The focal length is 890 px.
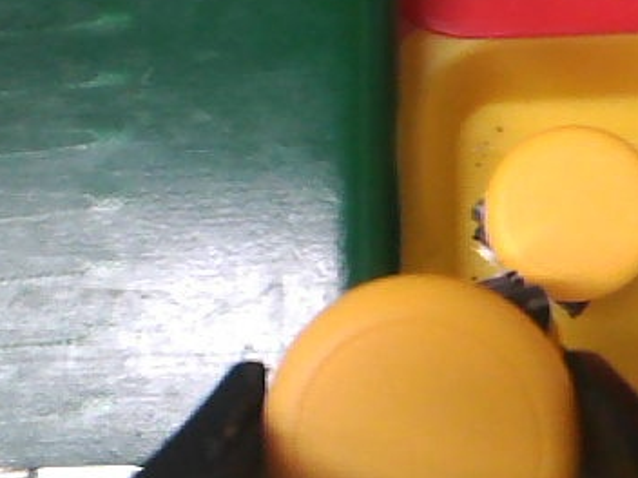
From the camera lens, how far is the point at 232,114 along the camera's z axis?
210mm

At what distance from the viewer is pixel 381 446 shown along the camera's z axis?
10.3 centimetres

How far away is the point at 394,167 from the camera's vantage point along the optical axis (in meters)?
0.209

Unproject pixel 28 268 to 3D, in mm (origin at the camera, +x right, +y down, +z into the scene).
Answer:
(-66, 6, 213)

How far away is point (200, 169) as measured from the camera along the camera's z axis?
0.687 feet

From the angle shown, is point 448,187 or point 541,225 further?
point 448,187

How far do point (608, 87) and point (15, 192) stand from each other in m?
0.165

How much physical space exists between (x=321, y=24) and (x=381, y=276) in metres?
0.061

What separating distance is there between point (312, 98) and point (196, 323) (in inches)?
2.26

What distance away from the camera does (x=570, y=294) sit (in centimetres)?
18.8

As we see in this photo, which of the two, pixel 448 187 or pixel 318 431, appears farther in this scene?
pixel 448 187

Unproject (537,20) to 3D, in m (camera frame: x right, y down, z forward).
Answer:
(0.060, -0.060, 0.240)

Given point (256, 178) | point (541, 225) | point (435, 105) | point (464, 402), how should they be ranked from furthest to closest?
point (435, 105) > point (256, 178) > point (541, 225) > point (464, 402)

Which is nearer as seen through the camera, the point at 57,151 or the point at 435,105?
the point at 57,151

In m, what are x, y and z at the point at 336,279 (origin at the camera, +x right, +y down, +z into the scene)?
(0.004, 0.009, 0.202)

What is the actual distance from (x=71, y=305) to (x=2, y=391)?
0.024 metres

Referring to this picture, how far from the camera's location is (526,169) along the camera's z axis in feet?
0.621

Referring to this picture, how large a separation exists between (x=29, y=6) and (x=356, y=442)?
15.9 cm

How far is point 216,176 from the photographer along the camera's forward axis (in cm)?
20.9

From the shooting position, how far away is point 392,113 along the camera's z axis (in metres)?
0.210

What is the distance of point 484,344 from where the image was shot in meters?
0.103

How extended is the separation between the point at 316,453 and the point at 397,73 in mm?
128

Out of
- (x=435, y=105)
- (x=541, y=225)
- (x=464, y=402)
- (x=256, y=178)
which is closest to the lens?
(x=464, y=402)
